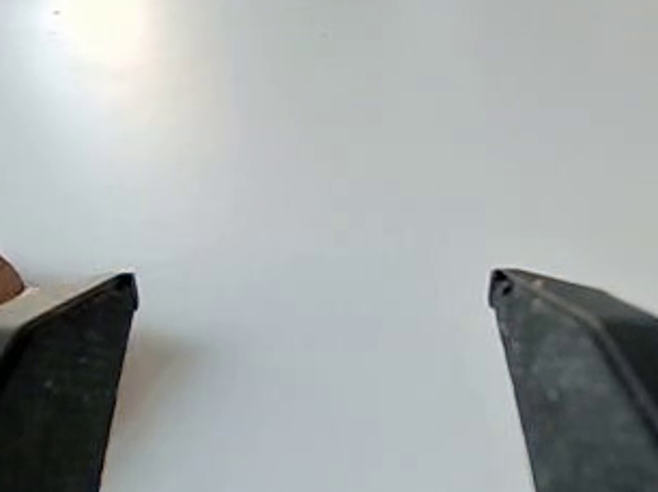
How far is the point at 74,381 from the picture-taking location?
0.083 metres

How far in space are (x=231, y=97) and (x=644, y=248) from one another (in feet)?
0.712

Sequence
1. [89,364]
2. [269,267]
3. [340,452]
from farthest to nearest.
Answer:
1. [269,267]
2. [340,452]
3. [89,364]

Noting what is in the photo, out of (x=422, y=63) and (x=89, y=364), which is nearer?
(x=89, y=364)

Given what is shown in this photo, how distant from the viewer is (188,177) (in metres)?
0.289

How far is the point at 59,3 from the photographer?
520mm

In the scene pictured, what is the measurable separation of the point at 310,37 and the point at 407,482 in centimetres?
29.6

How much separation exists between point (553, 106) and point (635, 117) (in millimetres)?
34

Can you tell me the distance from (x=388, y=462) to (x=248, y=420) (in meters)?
0.042

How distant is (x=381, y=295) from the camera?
213mm

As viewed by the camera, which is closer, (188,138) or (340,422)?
(340,422)

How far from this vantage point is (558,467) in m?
0.081

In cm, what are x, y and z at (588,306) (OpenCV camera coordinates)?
(3.2, 0.7, 8.0)

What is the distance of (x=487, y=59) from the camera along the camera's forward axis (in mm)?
333

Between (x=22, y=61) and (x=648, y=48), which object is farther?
(x=22, y=61)

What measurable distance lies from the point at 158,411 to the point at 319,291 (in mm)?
64

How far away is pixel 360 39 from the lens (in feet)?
1.235

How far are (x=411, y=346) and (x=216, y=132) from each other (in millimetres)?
171

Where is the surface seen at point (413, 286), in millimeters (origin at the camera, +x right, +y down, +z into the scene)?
(28, 13, 213)

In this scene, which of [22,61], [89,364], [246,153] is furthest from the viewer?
[22,61]

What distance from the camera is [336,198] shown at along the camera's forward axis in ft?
0.849

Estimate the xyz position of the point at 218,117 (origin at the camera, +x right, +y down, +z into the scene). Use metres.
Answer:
(-0.056, -0.065, 0.329)

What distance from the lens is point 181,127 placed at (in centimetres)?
32.5
